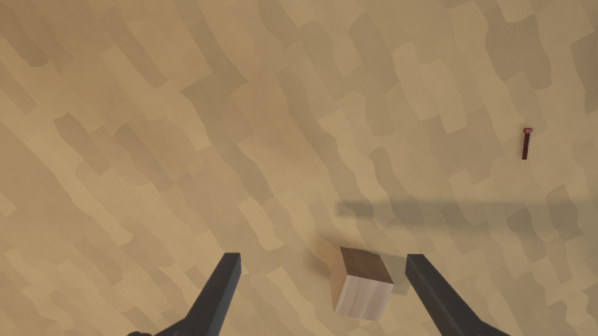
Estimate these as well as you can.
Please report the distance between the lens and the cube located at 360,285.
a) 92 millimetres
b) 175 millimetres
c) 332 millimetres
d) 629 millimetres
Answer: b
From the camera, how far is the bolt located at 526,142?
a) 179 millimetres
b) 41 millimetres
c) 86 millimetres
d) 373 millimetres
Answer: a
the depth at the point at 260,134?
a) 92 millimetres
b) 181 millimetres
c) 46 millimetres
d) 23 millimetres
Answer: b
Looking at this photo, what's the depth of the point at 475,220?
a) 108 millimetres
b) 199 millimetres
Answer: b
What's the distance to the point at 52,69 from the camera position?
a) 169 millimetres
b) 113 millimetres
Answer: a
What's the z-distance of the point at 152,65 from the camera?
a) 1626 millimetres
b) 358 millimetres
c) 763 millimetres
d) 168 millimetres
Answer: d
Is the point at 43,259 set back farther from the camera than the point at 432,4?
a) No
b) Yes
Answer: b
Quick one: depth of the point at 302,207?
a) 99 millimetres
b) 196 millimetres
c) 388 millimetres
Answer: b
